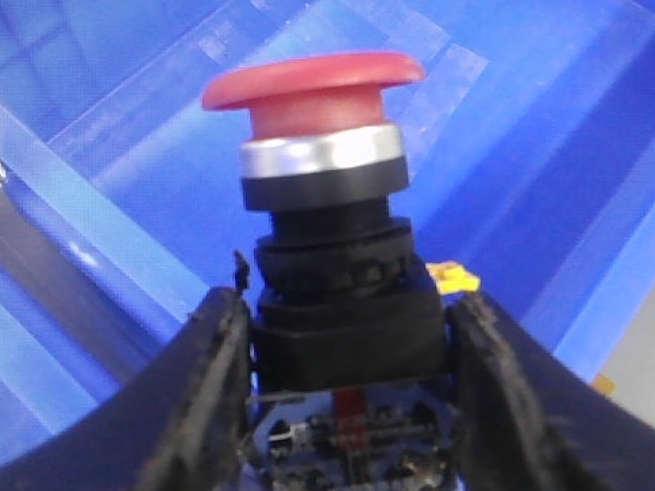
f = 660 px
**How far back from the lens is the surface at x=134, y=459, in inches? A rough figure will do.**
Looks like 3 in.

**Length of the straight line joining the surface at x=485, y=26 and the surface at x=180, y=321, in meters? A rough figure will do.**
Roughly 0.36 m in a straight line.

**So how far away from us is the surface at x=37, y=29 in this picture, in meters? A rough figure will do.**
Estimated at 0.35 m.

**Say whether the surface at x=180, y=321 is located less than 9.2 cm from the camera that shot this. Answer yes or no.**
no

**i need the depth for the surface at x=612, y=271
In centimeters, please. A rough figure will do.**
Maybe 24 cm.

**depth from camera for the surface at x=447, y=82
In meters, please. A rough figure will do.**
Maybe 0.46 m.

